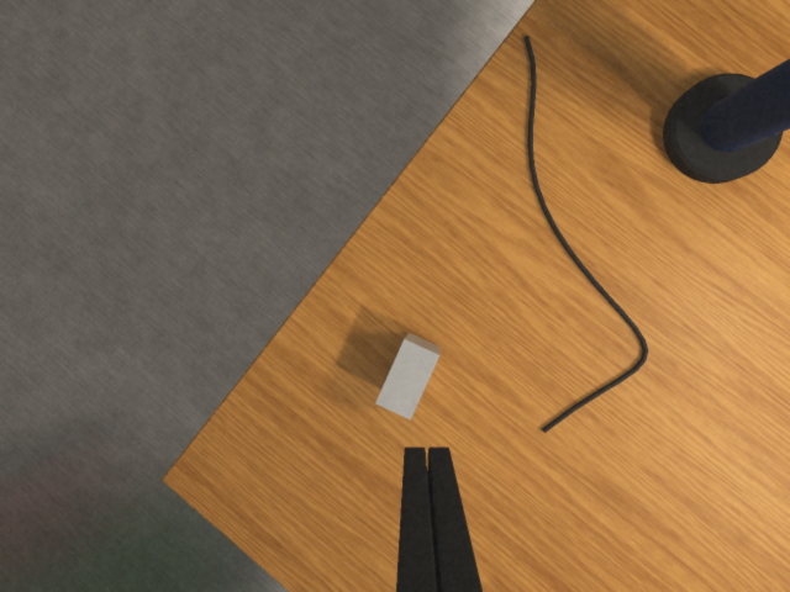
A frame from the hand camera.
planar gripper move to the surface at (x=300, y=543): 10.4cm left; 31.2cm down.
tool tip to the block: 27.5cm.
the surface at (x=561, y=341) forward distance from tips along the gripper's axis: 28.9cm.
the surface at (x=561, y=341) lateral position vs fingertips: 14.3cm right.
